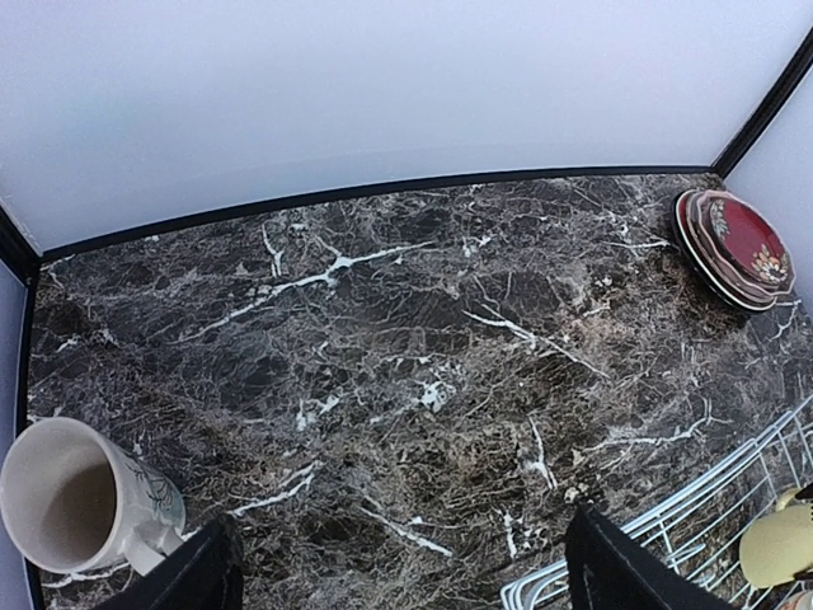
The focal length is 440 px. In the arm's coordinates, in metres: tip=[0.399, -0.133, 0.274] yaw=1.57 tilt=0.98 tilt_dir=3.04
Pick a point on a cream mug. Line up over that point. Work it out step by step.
Cream mug: at (83, 507)
Going straight down, the gripper lands at: (354, 544)
Offset right in the image ~ -0.211 m
Offset up in the image ~ -0.001 m
Image right, in the arm's axes = (cos(yaw), sin(yaw)) = (cos(1.57), sin(1.57)) = (0.001, 1.000)
Image up, in the arm's axes = (-sin(yaw), cos(yaw)) = (-1.000, 0.001)
Move = offset right * image right + offset up * image up = -0.211 * (0.001, 1.000) + (-0.001) * (-1.000, 0.001) = (0.001, -0.211) m
New position = tip + move = (0.399, -0.133) + (0.001, -0.211) = (0.400, -0.344) m
Distance to move = sqrt(0.001**2 + (-0.211)**2) = 0.211 m
Lined up before the move (within 0.02 m)? 0.211 >= 0.02, so no
